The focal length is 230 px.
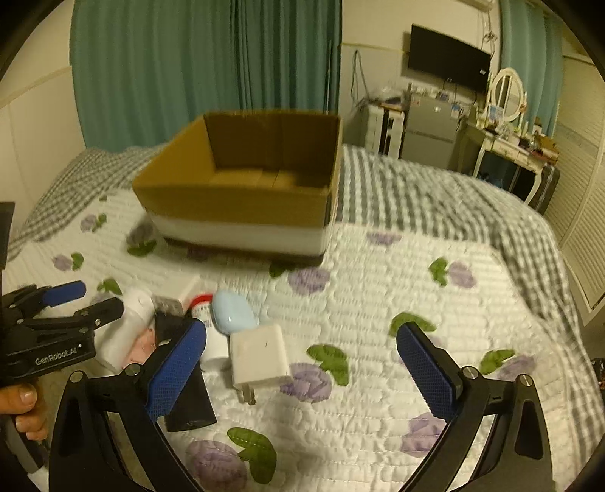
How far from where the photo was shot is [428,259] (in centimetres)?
26.5

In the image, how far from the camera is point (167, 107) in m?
1.017

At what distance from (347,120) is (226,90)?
109.3cm

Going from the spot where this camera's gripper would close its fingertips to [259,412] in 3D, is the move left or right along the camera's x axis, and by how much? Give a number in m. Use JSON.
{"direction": "left", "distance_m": 0.035}

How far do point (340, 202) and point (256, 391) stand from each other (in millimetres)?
270

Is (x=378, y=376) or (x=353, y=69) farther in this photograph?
(x=353, y=69)

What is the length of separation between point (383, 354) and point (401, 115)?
162.0 centimetres

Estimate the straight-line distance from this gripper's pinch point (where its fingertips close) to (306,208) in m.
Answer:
0.097

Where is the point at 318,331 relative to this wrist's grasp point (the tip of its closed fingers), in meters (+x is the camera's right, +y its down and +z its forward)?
(0.015, 0.037, 0.085)

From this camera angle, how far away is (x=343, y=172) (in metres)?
0.380

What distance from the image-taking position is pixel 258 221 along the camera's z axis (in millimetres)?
209

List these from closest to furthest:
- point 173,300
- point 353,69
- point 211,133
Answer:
point 173,300 → point 211,133 → point 353,69

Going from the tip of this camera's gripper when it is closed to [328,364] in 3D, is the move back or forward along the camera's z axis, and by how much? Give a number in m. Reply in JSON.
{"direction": "forward", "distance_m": 0.061}

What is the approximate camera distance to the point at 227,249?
10.43 inches

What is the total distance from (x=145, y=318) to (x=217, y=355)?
9.1cm

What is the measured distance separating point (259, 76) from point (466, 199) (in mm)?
2109

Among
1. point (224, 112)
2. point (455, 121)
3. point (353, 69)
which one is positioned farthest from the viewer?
point (353, 69)

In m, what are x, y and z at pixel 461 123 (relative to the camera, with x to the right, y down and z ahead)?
(1.349, -1.107, 1.397)

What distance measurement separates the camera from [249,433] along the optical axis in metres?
0.138

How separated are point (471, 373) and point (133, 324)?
260 mm

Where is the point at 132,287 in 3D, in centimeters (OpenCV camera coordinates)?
(-18.3, 3.6, 20.3)

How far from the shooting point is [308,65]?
153.1cm

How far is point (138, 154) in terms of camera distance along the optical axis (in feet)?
1.623

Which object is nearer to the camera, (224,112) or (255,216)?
(255,216)

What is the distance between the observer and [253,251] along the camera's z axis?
0.836 feet

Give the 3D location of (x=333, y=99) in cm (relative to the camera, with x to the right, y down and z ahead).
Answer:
(27.8, -134.3, 169.3)

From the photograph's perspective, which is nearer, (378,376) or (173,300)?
(378,376)
